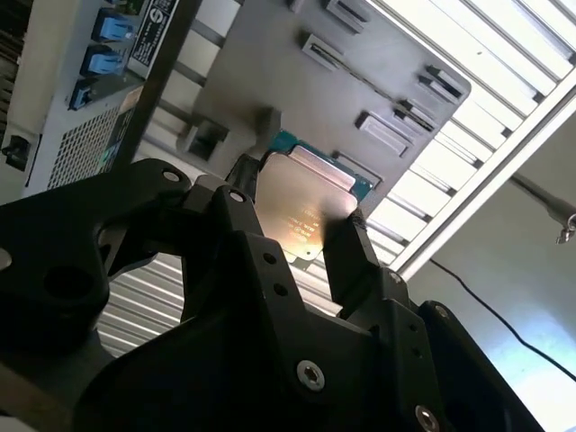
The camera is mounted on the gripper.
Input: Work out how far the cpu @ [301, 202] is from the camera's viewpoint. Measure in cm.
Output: Maybe 14.4 cm.
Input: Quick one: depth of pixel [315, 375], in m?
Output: About 0.063 m.
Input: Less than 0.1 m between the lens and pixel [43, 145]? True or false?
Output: false
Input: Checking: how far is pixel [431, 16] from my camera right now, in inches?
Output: 12.3 in.
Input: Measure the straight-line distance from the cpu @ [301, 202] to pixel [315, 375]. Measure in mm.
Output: Around 88 mm, point to point.
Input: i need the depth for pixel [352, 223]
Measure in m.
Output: Depth: 0.146 m.
